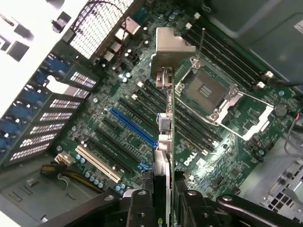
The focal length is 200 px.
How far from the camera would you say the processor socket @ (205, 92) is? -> 32.2 centimeters.
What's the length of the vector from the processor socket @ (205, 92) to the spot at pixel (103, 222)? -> 26.9 centimeters.
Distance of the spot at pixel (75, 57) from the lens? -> 24.5 centimeters.
